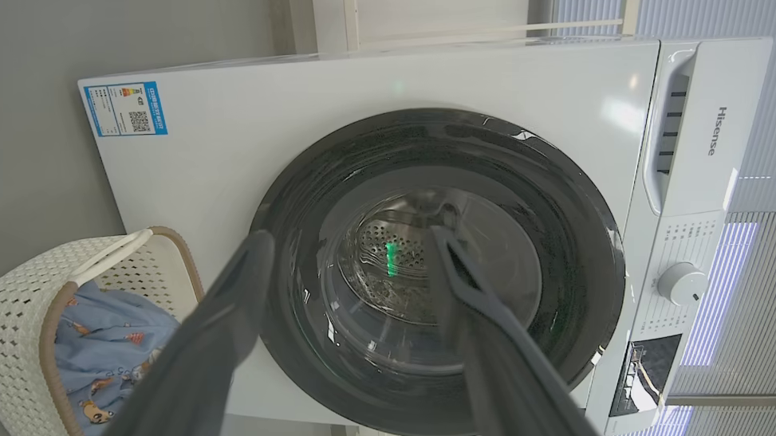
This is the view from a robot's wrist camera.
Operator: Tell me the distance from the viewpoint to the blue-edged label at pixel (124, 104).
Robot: About 47.5 centimetres
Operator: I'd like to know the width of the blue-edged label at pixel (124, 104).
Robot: About 6.3 centimetres
